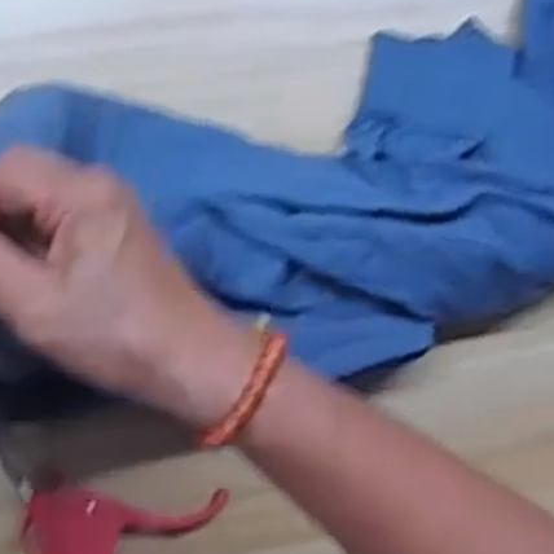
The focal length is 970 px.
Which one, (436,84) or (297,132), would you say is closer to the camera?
(436,84)

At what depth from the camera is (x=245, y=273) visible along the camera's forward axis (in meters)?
0.570

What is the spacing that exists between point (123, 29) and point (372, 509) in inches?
17.66

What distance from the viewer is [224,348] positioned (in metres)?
0.366

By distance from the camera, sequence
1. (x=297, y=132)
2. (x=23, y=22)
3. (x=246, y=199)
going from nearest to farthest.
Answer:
(x=246, y=199)
(x=23, y=22)
(x=297, y=132)

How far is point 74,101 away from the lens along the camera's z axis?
22.62 inches

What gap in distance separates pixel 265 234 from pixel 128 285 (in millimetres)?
234

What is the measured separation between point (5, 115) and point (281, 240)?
18.1 centimetres

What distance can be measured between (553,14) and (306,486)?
422 mm

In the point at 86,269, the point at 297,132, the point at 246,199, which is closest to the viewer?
the point at 86,269

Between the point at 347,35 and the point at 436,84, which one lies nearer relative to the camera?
the point at 436,84

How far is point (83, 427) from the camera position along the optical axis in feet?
1.947

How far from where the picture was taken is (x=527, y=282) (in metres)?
0.618

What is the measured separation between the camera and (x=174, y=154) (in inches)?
23.22

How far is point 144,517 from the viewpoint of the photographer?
1.969 ft

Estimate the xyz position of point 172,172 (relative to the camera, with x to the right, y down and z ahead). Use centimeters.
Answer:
(-6.3, -6.3, 58.4)

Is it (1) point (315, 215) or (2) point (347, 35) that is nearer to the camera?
(1) point (315, 215)

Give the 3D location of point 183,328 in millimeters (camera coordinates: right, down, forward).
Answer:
(-35, 19, 361)

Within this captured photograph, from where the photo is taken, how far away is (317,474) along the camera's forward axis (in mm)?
370

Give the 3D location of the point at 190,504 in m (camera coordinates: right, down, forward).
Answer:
(-0.055, 0.143, 0.612)

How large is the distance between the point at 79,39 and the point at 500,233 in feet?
1.069

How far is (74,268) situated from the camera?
35.1 cm

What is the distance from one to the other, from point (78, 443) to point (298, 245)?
0.183m
